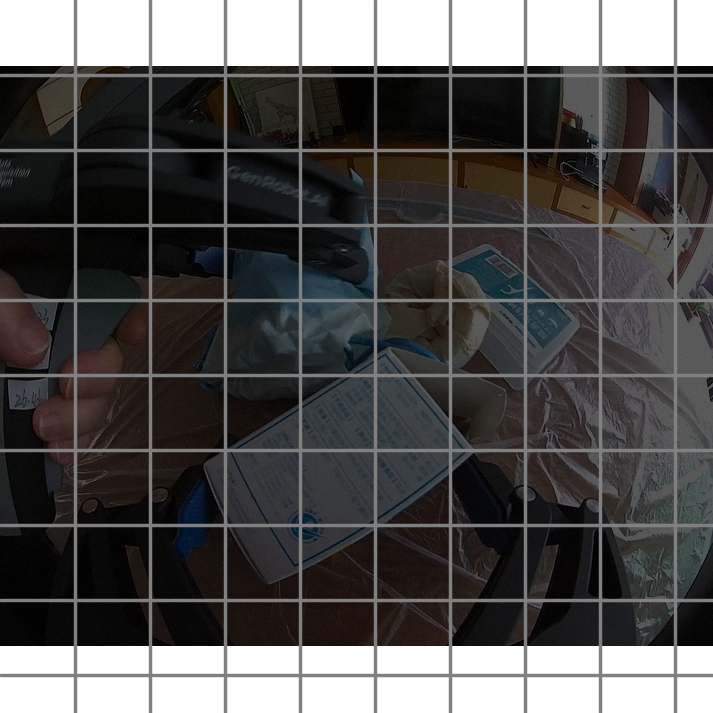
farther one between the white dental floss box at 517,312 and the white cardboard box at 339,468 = The white dental floss box
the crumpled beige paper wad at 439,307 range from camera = 118 mm
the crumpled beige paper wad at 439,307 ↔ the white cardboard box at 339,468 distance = 82 mm
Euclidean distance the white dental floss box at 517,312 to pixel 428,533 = 118 mm
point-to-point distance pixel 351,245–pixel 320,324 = 38 mm
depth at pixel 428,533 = 101 mm
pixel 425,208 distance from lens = 223 mm
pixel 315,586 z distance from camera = 95 mm
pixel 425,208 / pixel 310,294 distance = 195 mm
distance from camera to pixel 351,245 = 69 mm
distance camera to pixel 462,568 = 90 mm
